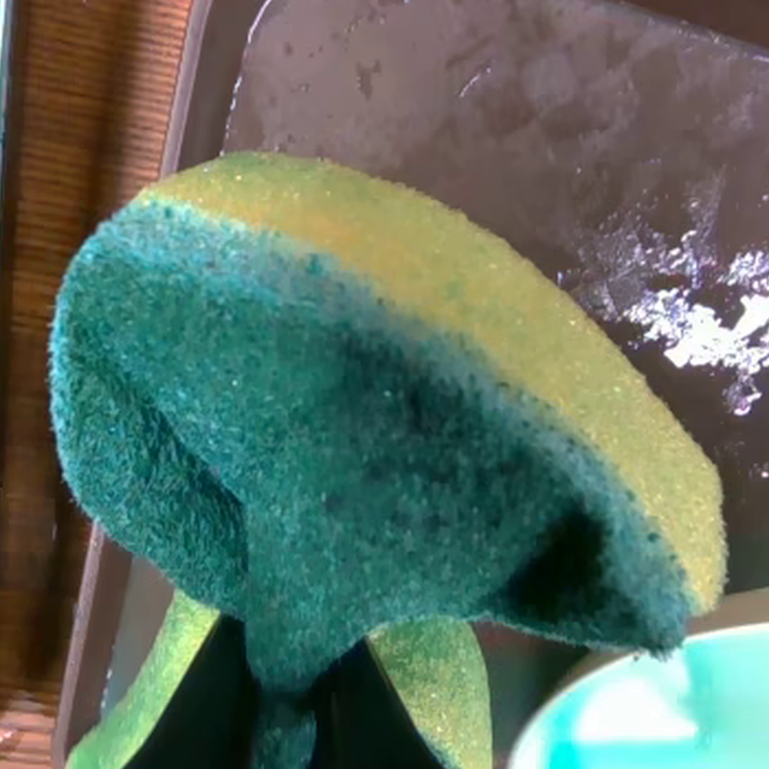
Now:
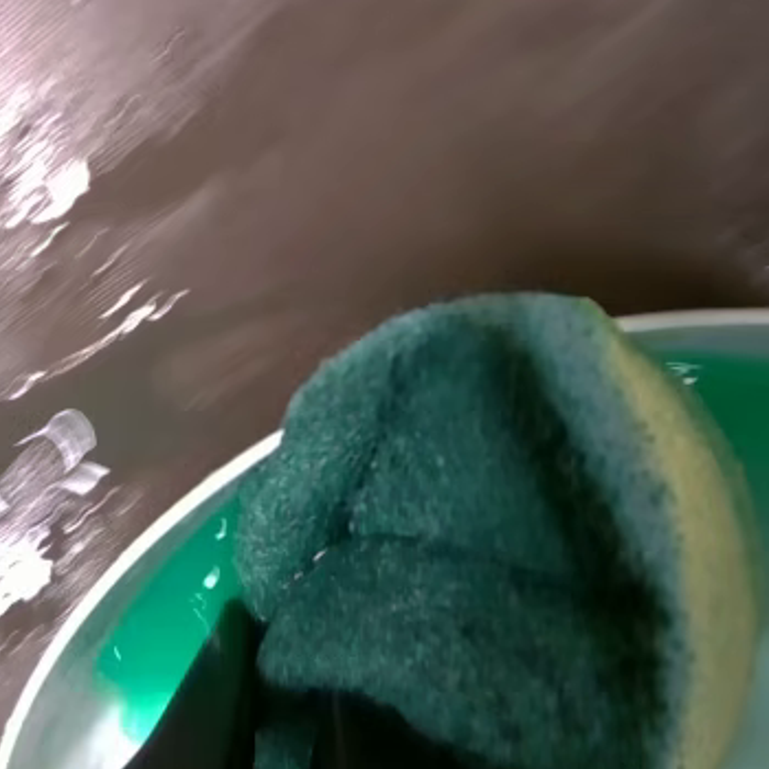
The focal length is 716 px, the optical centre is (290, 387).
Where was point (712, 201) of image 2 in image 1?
[635, 211]
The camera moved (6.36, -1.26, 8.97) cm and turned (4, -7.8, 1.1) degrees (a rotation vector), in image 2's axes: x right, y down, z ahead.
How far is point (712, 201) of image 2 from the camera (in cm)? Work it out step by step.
In image 1: (635, 211)
Lens distortion: small
With the camera's turn undone = (635, 211) rotated by (-4, 7.8, -1.1) degrees = (754, 244)
Disparity in y = 244 − 201 = 43 px
Pixels from centre = 244 − 387 = -143 px
Depth = (focal length × move down − pixels from centre × move ahead) / disparity = (716 × (-1.26) − (-143) × 8.97) / 43 = (-902.16 − (-1282.71)) / 43 = 380.55 / 43 = 8.8 cm
